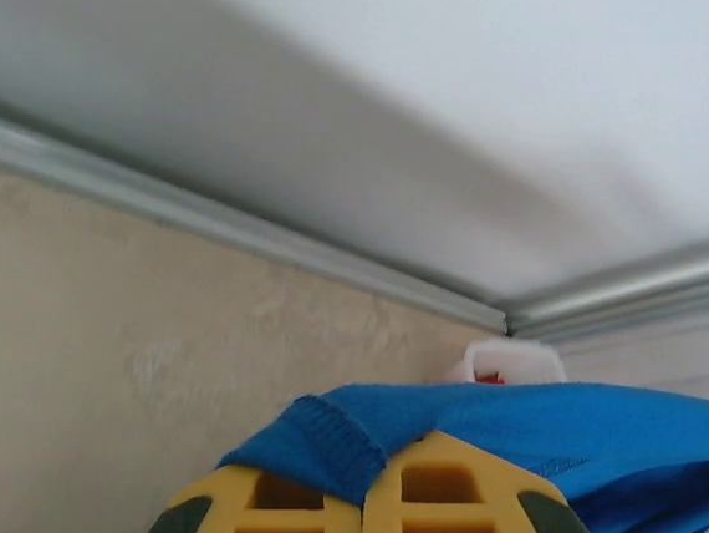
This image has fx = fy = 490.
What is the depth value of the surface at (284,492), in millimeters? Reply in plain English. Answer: From the lens, the surface at (284,492) is about 73 millimeters away.
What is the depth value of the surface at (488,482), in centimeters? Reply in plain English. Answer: The surface at (488,482) sits 6.6 centimeters from the camera.
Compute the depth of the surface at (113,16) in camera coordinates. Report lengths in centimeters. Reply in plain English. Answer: The range from the camera to the surface at (113,16) is 39.7 centimeters.
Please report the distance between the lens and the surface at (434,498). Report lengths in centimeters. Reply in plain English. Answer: In camera coordinates, the surface at (434,498) has a depth of 7.3 centimeters.
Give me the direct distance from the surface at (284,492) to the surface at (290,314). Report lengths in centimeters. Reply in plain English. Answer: Straight-line distance, the surface at (284,492) to the surface at (290,314): 50.6 centimeters.
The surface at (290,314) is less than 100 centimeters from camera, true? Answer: Yes
